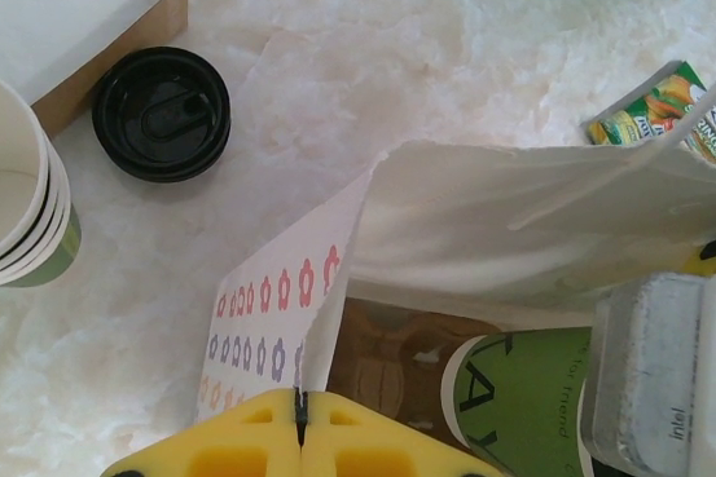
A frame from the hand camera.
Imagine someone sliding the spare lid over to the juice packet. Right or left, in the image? right
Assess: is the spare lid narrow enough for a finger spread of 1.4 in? no
